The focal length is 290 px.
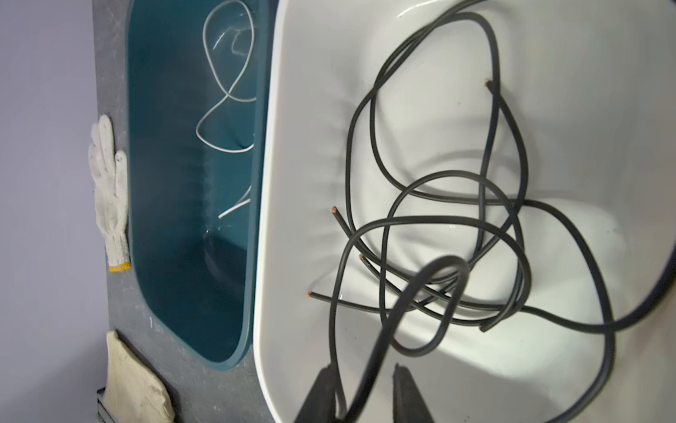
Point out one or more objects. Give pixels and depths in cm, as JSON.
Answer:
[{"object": "white tray", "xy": [595, 100], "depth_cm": 11.2}]

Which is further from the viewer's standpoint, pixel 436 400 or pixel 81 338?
pixel 81 338

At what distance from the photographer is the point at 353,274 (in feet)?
0.646

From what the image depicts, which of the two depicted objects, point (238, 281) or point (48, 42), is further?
point (48, 42)

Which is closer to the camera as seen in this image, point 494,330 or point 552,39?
point 552,39

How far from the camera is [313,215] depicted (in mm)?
178

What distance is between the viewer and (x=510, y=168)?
0.135 metres

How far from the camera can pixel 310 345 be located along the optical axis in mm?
185

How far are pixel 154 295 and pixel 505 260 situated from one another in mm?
273

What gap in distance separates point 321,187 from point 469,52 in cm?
10.3

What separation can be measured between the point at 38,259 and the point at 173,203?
395 mm

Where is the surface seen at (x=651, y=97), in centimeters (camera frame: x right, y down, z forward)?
(11.6, -4.0, 9.9)

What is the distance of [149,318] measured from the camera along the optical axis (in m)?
0.434

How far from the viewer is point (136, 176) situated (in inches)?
10.18

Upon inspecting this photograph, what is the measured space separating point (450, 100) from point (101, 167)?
525mm

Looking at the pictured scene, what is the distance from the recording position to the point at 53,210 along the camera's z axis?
50.6 cm

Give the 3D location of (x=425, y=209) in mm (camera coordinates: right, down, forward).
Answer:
(51, -1, 164)

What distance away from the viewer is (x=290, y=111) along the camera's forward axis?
0.151m
